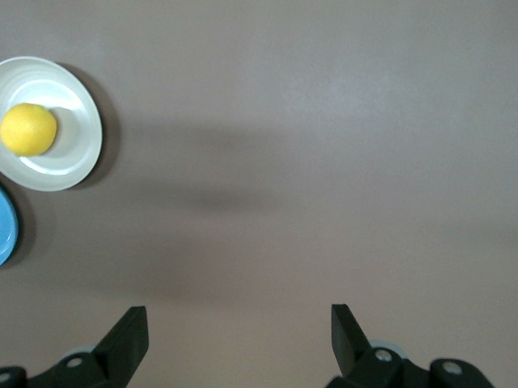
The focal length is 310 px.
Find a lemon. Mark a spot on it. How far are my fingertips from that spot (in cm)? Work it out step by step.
Where the fingertips would meet: at (240, 309), depth ≈ 16.4 cm
Lemon: at (28, 129), depth ≈ 43.8 cm
Forward = object depth - fingertip depth = 43.8 - 16.4 = 27.4 cm
Right of the fingertips ≈ -31.7 cm
Down from the fingertips ≈ -15.3 cm
Straight-line distance = √(forward² + right² + down²) = √(27.4² + (-31.7)² + (-15.3)²) = 44.6 cm
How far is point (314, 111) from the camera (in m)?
0.454
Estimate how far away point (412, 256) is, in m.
0.497
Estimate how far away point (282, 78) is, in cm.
44.6
